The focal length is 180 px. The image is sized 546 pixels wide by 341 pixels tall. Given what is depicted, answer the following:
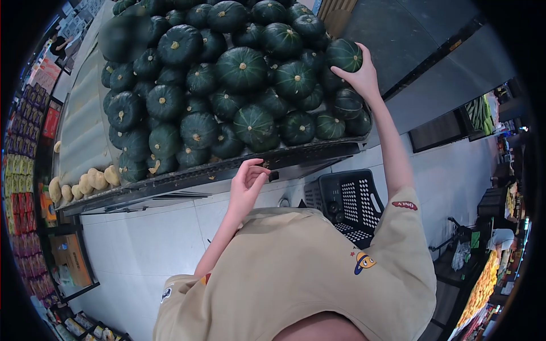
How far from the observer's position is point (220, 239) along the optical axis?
13.33 inches

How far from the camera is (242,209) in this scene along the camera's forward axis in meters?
0.327

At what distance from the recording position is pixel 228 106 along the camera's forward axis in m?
0.381

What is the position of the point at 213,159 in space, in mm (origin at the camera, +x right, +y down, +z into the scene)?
(-160, -49, 474)

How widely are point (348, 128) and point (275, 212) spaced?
33.4 cm

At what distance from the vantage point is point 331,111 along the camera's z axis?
1.470 ft

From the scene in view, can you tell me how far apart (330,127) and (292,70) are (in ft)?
0.629

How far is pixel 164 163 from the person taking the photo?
414mm

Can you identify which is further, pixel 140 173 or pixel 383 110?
pixel 140 173

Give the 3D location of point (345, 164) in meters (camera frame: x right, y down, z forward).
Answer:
(0.717, -0.122, 1.554)

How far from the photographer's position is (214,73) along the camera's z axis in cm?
33.0

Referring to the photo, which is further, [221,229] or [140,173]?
[140,173]

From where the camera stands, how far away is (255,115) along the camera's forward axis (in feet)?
1.171

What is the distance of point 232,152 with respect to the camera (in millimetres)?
434

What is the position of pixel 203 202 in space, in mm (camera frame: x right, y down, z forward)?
(-573, 218, 1402)

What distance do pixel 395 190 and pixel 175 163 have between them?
558 mm

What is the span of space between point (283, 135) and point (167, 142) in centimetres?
28.9

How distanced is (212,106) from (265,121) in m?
0.154

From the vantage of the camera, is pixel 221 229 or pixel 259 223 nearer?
pixel 221 229

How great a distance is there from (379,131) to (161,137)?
18.70 inches

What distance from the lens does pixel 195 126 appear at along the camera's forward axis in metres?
0.336
